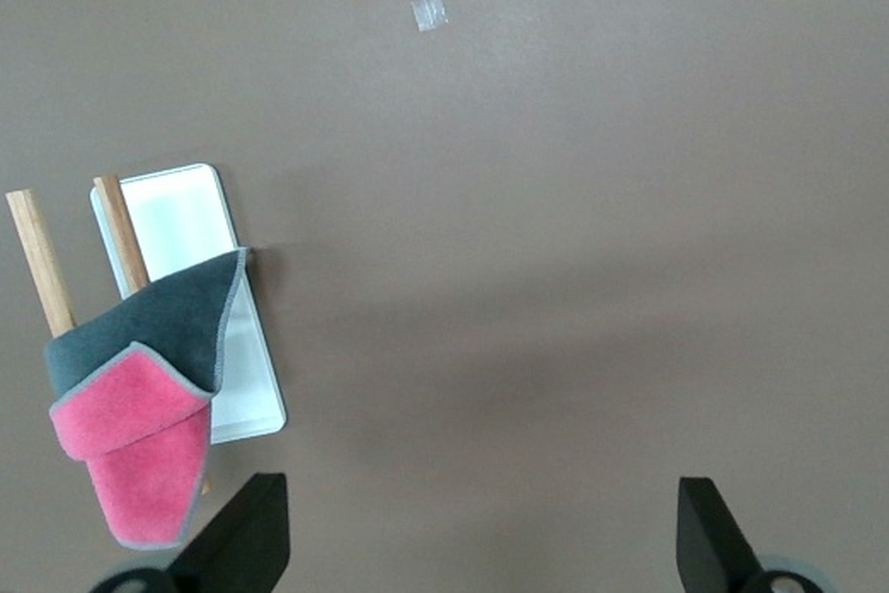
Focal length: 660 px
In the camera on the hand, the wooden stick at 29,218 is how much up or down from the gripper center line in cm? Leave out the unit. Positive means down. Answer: -5.6
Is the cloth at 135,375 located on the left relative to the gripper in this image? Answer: Yep
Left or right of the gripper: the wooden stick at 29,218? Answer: left
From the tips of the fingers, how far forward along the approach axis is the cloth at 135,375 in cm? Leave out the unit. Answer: 27.4
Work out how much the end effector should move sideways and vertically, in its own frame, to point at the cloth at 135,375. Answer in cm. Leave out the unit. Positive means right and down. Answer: -25.6, 5.4
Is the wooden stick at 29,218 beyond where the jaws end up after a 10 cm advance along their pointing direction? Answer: Yep
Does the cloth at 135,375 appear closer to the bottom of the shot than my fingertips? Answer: Nope
